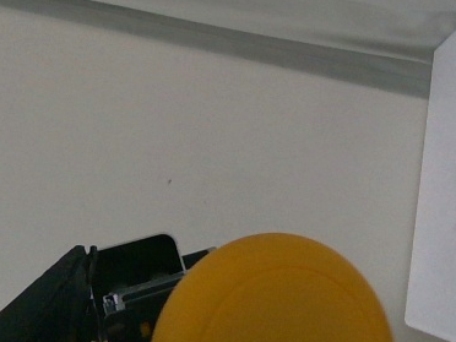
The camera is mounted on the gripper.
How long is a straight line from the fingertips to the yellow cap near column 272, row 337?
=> 3.0 cm.
